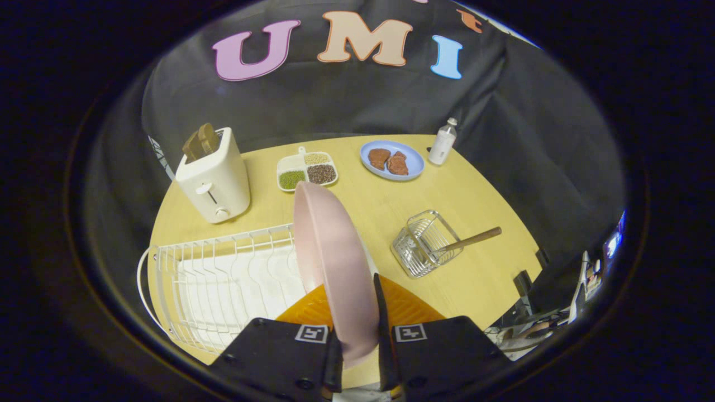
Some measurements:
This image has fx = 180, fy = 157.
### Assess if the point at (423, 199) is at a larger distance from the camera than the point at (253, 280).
Yes

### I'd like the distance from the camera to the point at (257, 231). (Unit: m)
About 0.256 metres

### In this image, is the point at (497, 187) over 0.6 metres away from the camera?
Yes

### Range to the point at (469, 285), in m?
About 0.316 metres

